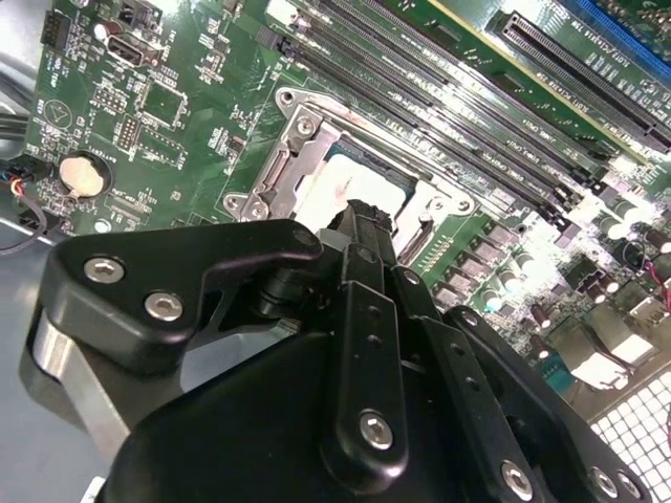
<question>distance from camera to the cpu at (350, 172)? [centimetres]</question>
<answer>About 18.2 centimetres from the camera.</answer>
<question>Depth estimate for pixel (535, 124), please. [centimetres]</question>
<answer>Approximately 17.4 centimetres.</answer>
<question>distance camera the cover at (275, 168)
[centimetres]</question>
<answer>Approximately 18.3 centimetres.</answer>
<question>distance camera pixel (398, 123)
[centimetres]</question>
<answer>It's about 17.7 centimetres away.</answer>
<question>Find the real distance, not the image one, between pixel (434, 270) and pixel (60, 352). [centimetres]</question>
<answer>Close to 17.5 centimetres.</answer>
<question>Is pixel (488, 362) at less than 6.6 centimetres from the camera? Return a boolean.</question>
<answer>false</answer>
